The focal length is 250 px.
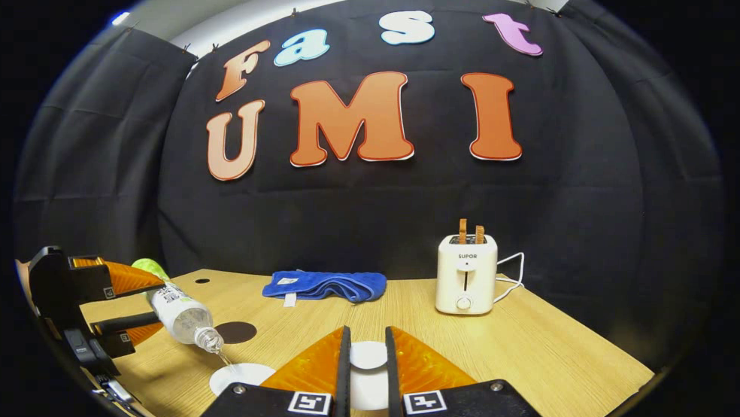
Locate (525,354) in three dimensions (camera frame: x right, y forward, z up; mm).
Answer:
(231, 234, -235)

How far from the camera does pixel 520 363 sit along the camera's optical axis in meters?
0.216

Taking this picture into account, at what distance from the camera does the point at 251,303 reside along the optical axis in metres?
0.514

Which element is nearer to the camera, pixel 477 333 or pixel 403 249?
pixel 477 333

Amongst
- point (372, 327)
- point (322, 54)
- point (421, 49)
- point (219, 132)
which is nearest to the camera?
point (372, 327)

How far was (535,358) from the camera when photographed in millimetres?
215

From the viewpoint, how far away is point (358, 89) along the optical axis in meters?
0.640

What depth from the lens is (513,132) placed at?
52.1 centimetres

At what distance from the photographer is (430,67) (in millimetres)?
583

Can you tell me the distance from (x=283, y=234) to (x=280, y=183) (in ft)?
0.587

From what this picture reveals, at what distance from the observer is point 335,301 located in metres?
0.549

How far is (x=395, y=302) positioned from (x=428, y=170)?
1.245 ft

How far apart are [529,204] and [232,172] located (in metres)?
0.922

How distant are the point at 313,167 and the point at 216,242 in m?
0.491

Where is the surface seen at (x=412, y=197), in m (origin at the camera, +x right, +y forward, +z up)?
(0.111, 0.622, 0.033)

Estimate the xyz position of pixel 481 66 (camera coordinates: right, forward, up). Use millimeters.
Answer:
(328, 536, 479)

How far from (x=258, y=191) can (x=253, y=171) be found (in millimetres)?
78

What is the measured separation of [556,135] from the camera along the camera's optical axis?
477 millimetres

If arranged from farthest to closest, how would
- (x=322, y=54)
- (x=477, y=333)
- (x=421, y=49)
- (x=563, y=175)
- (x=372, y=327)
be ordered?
(x=322, y=54) → (x=421, y=49) → (x=563, y=175) → (x=372, y=327) → (x=477, y=333)

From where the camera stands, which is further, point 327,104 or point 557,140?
point 327,104

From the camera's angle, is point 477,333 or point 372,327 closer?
point 477,333

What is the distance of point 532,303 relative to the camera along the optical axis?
0.388m

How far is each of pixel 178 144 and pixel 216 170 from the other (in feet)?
1.268
